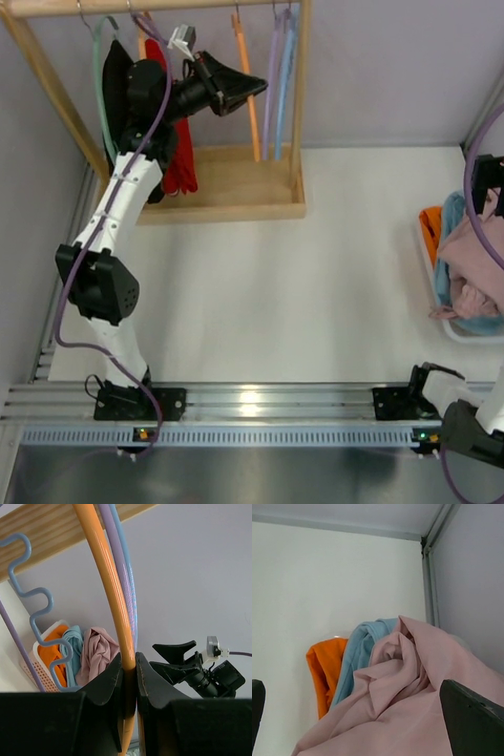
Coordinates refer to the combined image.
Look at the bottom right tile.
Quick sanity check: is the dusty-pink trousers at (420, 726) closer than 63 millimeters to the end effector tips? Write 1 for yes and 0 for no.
0

